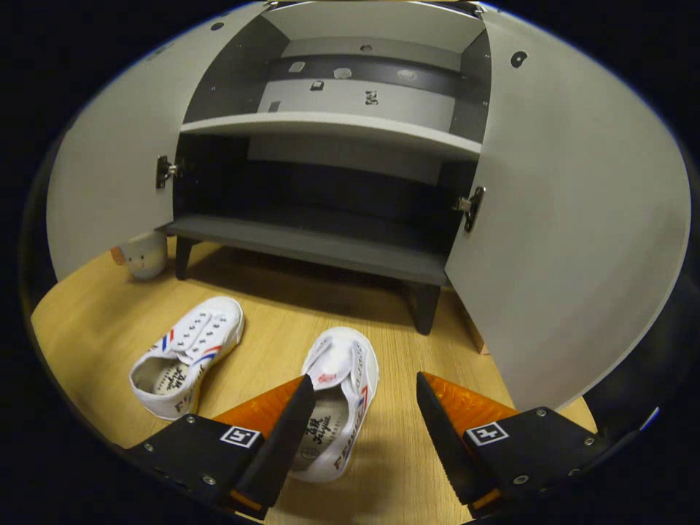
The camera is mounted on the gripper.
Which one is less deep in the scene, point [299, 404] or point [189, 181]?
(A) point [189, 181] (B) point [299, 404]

B

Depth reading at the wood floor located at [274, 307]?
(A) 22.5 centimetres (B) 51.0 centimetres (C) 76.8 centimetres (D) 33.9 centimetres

D

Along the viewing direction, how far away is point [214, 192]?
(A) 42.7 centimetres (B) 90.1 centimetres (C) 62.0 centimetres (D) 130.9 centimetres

A

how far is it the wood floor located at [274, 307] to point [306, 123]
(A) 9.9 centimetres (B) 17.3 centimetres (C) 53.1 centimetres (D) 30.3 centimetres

D

